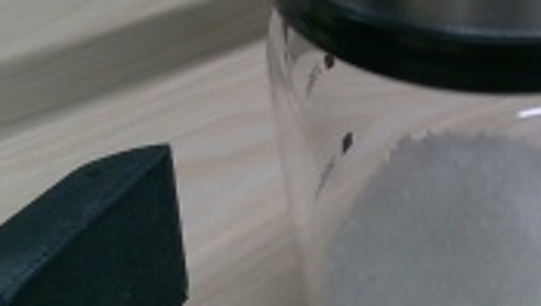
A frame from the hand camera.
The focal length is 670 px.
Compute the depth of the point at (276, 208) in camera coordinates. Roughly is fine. Somewhere near 18 cm.
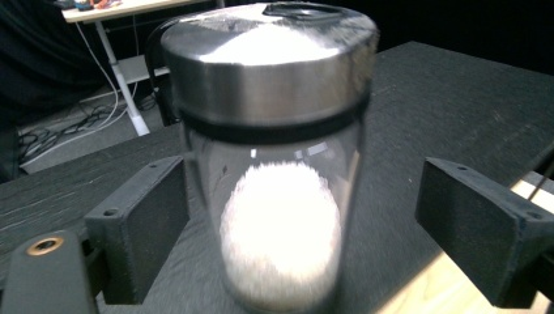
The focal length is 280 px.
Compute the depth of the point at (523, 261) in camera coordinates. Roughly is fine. Somewhere near 6 cm.
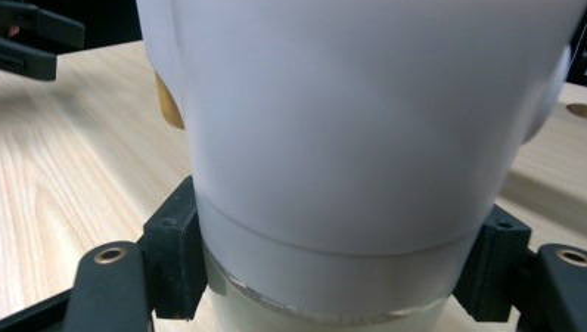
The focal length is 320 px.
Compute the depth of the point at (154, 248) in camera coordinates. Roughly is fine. Somewhere near 7 cm.
